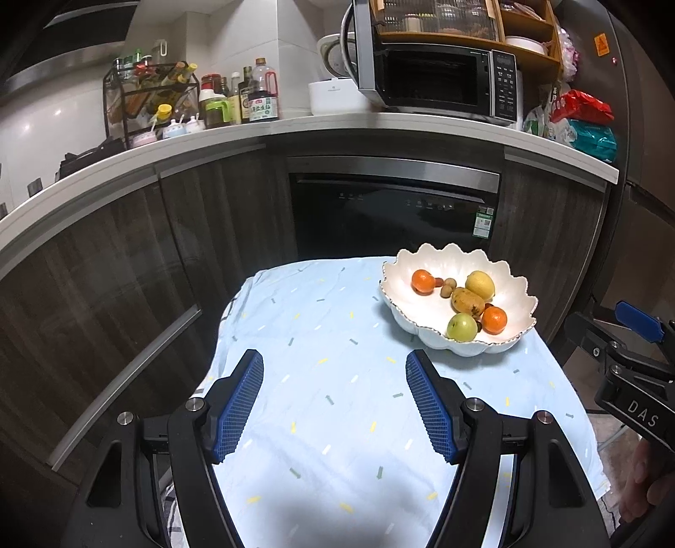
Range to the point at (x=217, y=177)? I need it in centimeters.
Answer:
Estimated at 53.3 cm.
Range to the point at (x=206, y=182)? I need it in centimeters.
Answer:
Estimated at 51.0 cm.
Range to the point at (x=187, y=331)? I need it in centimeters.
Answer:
Estimated at 55.2 cm.
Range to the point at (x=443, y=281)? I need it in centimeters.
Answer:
Estimated at 48.5 cm.
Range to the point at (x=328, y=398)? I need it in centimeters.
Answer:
Estimated at 31.4 cm.
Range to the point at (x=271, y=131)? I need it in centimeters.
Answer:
Estimated at 62.4 cm.
